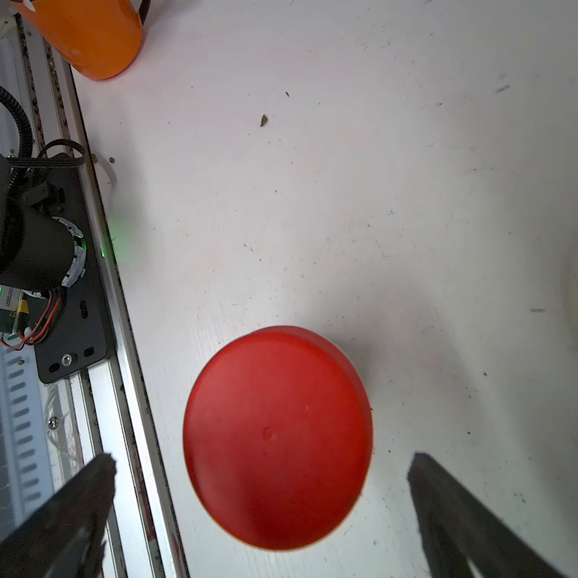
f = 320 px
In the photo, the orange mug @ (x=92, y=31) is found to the left of the gripper.
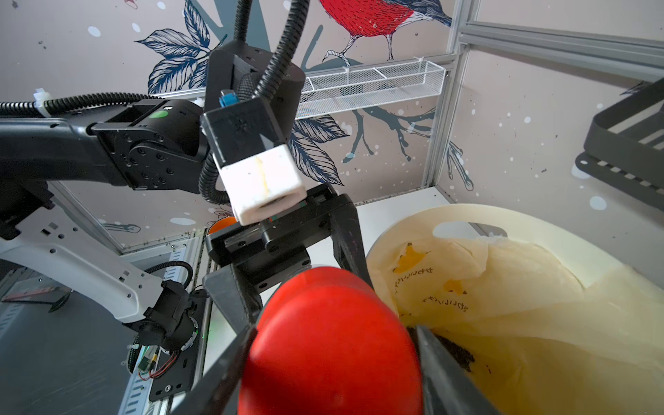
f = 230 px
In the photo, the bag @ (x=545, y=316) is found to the right of the gripper.
